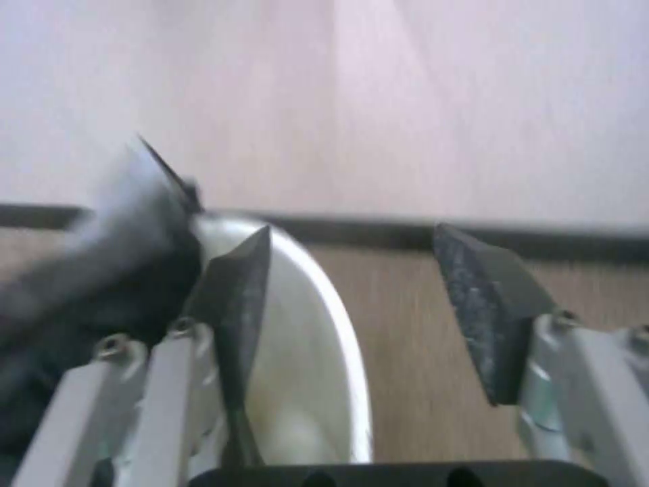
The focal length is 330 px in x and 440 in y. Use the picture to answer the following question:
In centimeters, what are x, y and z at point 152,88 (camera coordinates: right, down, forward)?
(-24.9, -16.6, 46.7)

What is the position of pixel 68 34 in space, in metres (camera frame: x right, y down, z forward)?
(-0.342, -0.207, 0.431)

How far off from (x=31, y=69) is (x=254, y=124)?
1.092 feet

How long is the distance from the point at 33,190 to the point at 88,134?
0.244 meters

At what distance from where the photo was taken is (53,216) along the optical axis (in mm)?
714

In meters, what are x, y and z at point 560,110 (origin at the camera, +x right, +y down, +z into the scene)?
(0.276, -0.116, 0.382)

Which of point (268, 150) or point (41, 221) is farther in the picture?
point (41, 221)

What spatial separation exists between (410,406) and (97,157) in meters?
0.607

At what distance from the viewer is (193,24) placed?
404 mm

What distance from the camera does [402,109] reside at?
42.6 centimetres

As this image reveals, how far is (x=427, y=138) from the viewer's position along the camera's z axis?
17.44 inches

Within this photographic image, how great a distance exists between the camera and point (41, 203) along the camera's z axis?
692mm

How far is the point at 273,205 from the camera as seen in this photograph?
577 mm

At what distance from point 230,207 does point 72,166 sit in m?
0.299

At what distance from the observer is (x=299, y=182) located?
533 mm

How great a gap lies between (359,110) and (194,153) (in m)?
0.277

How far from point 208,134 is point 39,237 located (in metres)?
0.503

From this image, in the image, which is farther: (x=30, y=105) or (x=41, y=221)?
(x=41, y=221)

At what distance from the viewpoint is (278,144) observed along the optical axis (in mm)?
498

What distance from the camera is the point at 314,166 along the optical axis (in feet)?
1.671

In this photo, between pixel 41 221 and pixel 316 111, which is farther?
pixel 41 221
